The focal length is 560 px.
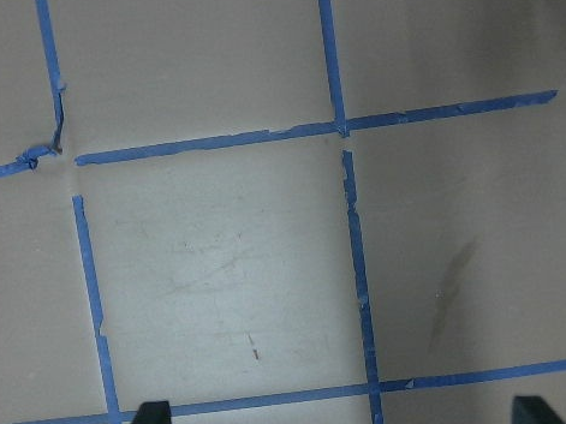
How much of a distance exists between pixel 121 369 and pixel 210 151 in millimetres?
214

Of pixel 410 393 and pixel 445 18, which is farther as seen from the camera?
pixel 410 393

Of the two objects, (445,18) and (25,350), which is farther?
(25,350)

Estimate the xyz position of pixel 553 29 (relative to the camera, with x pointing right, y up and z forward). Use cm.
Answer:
(22.7, 15.3, 46.3)

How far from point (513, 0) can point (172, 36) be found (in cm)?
28.8

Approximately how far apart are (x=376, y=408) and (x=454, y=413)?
0.233 feet

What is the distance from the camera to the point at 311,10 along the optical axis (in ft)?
1.541

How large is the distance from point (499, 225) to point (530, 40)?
15.8cm

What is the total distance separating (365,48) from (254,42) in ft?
0.311

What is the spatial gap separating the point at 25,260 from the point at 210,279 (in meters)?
0.167

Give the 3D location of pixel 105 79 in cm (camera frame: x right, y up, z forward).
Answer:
(-15.3, 11.4, 48.3)

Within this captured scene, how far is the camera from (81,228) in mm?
498

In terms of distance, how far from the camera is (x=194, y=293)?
19.68 inches

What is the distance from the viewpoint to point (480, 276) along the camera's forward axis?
488mm

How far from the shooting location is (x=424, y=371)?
1.639 feet

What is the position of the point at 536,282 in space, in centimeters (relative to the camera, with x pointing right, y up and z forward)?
(22.3, -6.3, 48.6)

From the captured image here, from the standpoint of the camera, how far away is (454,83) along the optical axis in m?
0.471

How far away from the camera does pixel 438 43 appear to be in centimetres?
46.8

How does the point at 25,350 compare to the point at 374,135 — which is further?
the point at 25,350

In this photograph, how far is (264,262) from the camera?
49.4cm

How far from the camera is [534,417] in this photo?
0.430ft
